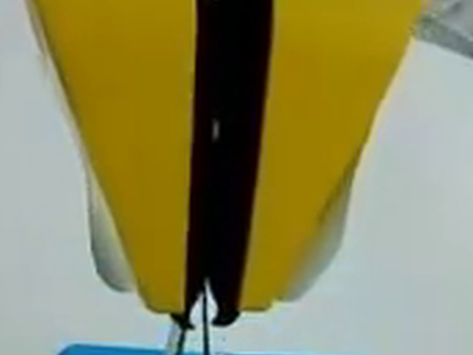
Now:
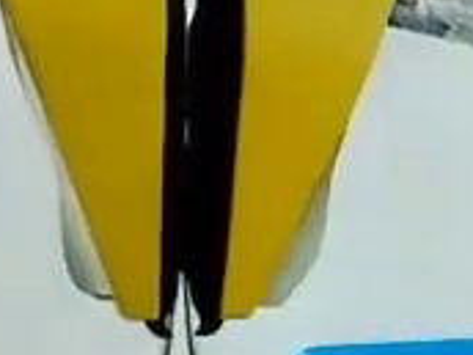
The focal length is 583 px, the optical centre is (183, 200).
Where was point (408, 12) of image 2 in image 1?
hidden
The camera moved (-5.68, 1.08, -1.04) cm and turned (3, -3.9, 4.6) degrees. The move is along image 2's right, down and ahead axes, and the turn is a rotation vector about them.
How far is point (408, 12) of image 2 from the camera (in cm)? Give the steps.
Same point in image 1: hidden, so can't triangulate
Depth by eye ~ 215.0 cm
